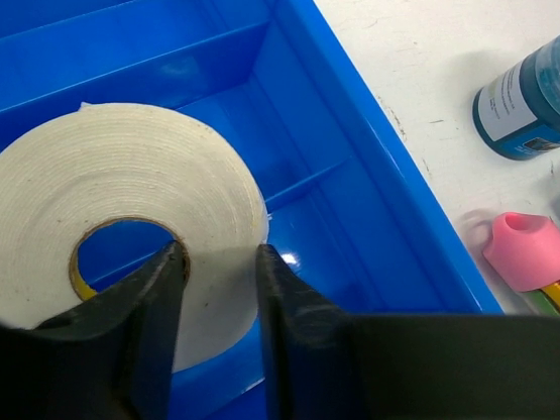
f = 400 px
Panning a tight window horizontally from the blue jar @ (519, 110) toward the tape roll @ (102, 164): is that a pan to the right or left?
Left.
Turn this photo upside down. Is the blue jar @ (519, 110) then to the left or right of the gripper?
Left.
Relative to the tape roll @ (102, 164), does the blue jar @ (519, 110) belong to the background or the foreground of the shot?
The background.
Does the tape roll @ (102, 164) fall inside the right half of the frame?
No.
